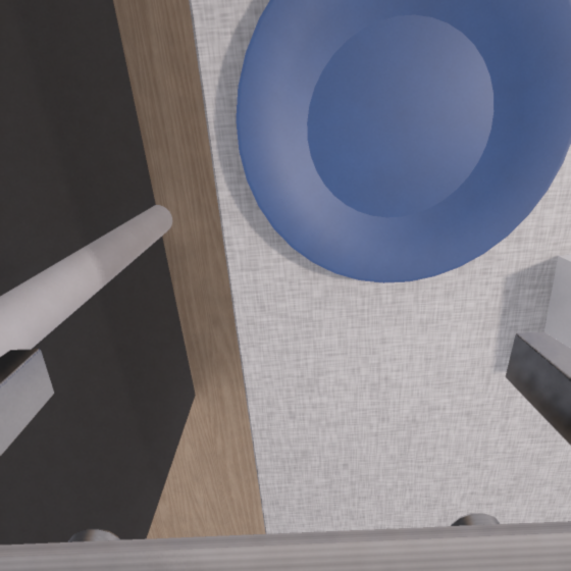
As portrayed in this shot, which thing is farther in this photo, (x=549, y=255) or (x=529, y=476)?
(x=529, y=476)

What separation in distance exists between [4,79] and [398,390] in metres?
0.712

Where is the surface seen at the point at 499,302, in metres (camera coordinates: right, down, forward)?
(0.205, 0.016, 0.359)

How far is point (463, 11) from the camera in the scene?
0.863 feet

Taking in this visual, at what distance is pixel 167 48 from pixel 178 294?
722 millimetres

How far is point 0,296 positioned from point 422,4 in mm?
606

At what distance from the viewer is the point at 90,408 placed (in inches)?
28.81

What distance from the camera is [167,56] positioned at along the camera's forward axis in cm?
100.5

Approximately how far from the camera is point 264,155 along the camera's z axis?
11.46 inches

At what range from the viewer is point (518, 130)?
0.290 m

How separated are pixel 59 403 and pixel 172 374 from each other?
573 millimetres

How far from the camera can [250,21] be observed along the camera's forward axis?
272 mm

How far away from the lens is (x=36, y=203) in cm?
61.7

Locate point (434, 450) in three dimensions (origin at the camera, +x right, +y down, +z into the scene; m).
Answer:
(0.173, 0.191, 0.432)

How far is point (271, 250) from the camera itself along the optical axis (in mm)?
339

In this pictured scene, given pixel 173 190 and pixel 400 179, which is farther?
pixel 173 190

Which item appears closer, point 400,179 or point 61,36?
point 400,179
